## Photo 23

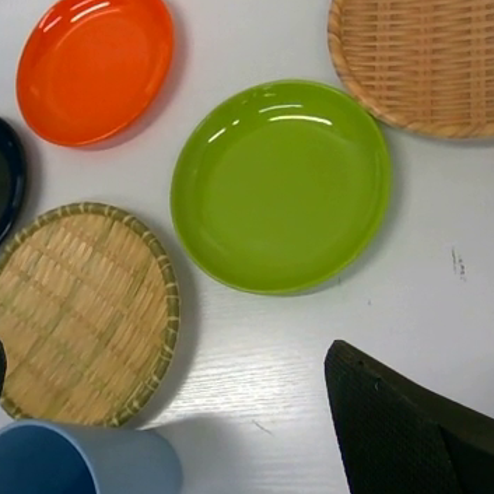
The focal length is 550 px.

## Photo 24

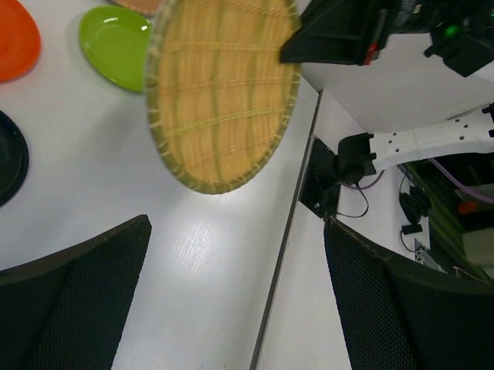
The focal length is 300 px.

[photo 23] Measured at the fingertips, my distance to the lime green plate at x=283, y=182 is 256mm.
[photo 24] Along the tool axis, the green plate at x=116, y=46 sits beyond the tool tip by 385mm.
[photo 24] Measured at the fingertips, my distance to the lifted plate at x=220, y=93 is 125mm.
